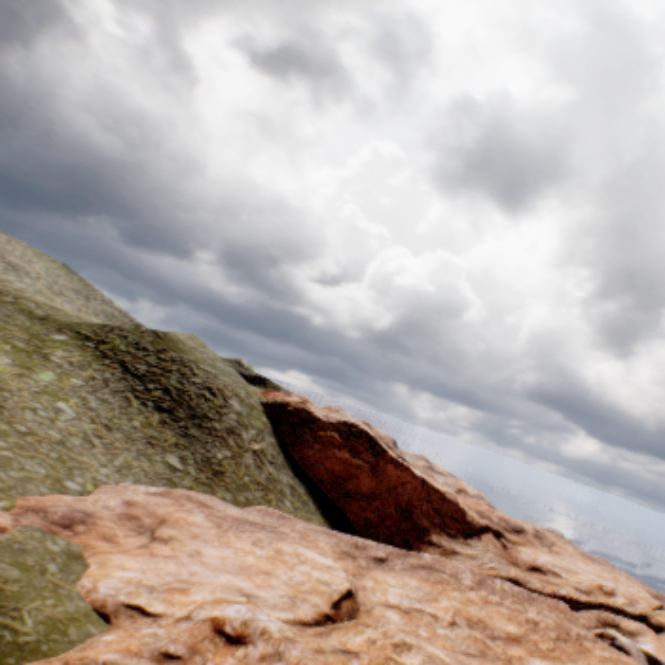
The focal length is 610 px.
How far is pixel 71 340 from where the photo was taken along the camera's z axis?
50.6 meters

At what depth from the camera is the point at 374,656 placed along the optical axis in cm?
2262

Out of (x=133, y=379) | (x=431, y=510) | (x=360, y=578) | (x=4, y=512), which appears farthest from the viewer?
(x=431, y=510)

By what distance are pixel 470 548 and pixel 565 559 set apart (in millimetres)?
15284

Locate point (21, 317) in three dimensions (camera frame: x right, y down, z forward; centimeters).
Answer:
(-2471, -77, 5280)

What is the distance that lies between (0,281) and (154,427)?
30048 millimetres

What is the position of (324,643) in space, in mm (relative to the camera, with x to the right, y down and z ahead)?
(-217, 12355, 23135)

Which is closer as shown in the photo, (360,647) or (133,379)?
(360,647)

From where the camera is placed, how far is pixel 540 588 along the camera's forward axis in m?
50.2

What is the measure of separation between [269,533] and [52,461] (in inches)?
490

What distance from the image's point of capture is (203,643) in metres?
22.1

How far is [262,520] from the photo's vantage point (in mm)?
38560

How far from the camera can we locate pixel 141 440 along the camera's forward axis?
139 feet

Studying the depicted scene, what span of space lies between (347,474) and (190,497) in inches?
869

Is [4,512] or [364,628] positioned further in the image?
[4,512]

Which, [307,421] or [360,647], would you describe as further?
[307,421]

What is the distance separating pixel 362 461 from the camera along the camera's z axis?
5627 cm

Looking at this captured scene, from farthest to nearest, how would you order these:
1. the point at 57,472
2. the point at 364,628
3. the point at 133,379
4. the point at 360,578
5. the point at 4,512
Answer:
the point at 133,379
the point at 360,578
the point at 57,472
the point at 4,512
the point at 364,628

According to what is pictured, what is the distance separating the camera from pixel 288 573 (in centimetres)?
3121

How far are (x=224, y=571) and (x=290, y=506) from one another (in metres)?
17.8

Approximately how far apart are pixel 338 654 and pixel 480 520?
137ft

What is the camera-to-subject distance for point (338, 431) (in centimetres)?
5732

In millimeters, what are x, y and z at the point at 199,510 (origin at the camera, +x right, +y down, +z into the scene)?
(-7391, 10443, 35173)
